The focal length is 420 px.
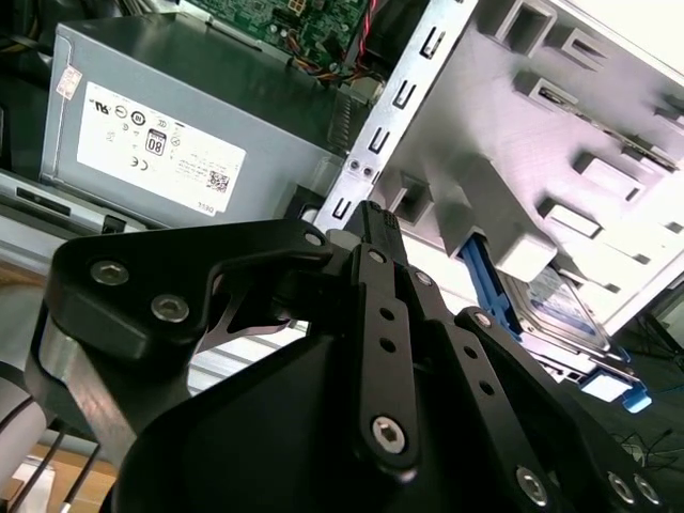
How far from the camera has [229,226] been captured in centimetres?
10.6

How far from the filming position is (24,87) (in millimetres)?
324

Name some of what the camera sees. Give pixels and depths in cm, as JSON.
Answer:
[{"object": "case wall", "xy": [395, 119], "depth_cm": 18.1}]

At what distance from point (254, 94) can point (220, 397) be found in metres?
0.20

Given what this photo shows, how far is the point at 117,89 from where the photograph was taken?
0.19 metres

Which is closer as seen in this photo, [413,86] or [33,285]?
[413,86]

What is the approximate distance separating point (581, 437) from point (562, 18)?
0.31 m

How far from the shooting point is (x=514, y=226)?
252 mm

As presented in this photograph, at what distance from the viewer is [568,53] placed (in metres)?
0.29

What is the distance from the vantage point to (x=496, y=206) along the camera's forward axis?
293 mm

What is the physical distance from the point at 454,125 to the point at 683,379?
1.86 meters

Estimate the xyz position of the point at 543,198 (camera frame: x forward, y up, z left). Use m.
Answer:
(0.376, 0.050, -0.181)

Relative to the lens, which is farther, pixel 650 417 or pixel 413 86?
pixel 650 417

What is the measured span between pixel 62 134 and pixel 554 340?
0.30 m

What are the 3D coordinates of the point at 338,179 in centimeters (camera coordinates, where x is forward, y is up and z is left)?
(19.7, 3.5, 0.1)

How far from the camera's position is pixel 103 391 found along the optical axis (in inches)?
2.68

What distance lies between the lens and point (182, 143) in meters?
0.21
